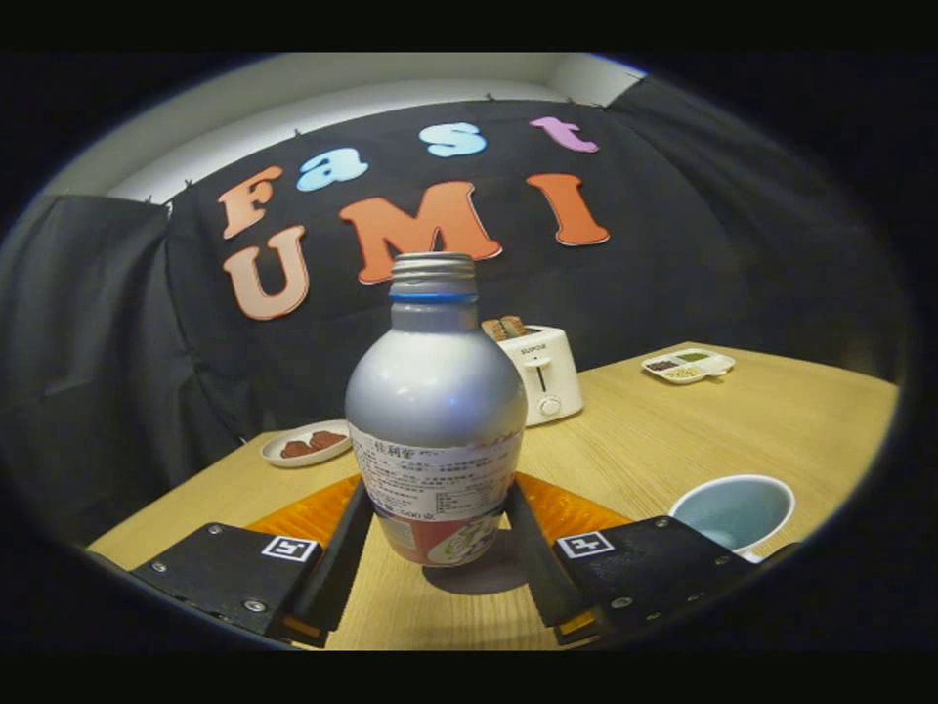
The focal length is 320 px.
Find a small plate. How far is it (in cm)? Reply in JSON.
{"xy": [334, 426], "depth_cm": 61.5}
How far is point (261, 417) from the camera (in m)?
0.852
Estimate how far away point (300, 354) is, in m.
0.767
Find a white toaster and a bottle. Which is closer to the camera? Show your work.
White toaster: at (538, 350), depth ≈ 39.5 cm
Bottle: at (434, 392), depth ≈ 9.2 cm
Comparison: 9.2 < 39.5
Closer: bottle
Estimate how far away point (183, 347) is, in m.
0.779
